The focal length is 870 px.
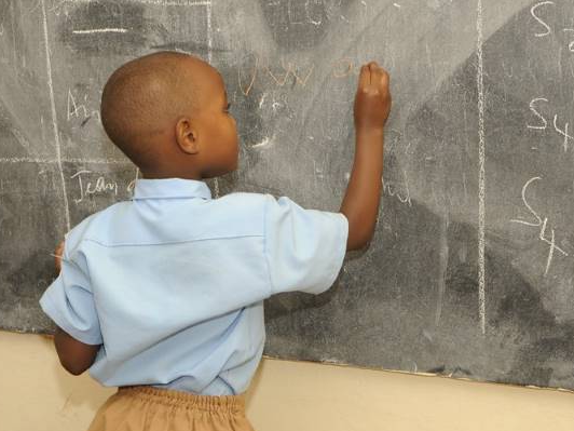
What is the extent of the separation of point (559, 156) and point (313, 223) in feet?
1.57

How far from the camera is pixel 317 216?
140 centimetres

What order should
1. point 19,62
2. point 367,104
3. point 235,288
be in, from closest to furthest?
point 235,288, point 367,104, point 19,62

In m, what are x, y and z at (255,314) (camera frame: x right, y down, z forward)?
(-0.05, 0.17, 1.50)

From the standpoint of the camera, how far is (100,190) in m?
1.89

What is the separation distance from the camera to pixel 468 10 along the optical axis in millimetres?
1546

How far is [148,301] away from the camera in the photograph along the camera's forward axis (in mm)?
1370

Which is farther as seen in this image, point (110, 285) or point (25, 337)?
point (25, 337)

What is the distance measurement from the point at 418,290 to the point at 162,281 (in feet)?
1.79

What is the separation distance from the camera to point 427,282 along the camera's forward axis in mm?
1678

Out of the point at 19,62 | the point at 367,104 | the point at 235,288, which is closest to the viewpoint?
the point at 235,288

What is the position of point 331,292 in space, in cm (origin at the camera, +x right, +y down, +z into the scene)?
(9, 15, 175)

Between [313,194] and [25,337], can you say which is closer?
[313,194]

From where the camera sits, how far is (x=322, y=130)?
168 centimetres

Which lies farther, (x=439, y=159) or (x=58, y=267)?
(x=58, y=267)

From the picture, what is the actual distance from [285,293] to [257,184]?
0.23 metres

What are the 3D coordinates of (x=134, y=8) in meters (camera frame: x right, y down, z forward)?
(-0.31, -0.42, 1.78)

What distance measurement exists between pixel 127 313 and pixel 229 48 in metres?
0.62

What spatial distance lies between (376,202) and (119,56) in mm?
646

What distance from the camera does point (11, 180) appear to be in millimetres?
1954

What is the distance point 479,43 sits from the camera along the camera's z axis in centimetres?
155

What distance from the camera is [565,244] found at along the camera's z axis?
1.57 metres

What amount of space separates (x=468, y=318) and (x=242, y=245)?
0.55 meters
